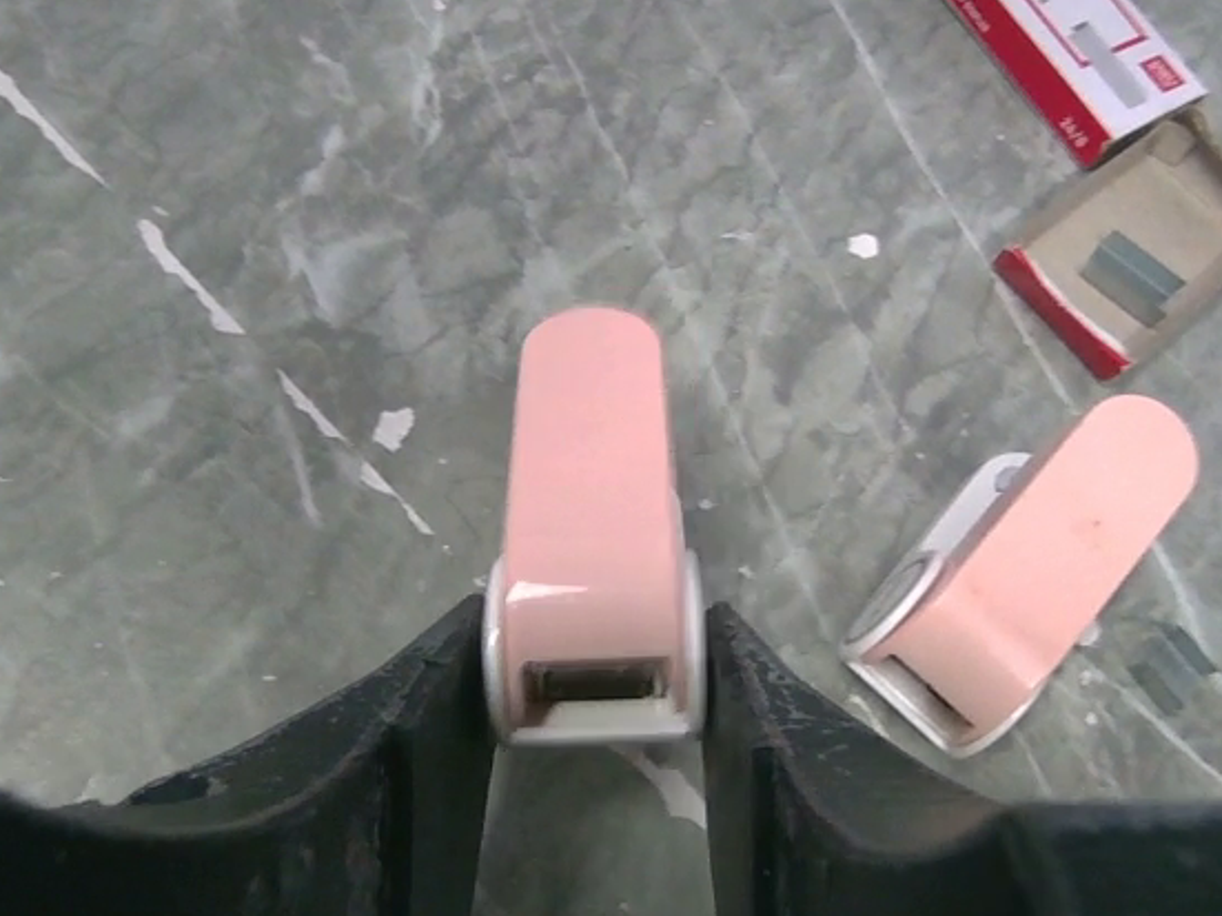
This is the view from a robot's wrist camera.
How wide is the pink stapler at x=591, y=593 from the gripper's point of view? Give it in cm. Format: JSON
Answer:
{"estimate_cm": 2}
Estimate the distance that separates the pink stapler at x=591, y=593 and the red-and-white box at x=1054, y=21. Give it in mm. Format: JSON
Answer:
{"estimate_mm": 210}
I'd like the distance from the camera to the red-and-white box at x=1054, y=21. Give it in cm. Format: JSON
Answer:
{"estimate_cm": 24}
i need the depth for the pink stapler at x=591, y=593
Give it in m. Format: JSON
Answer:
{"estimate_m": 0.11}
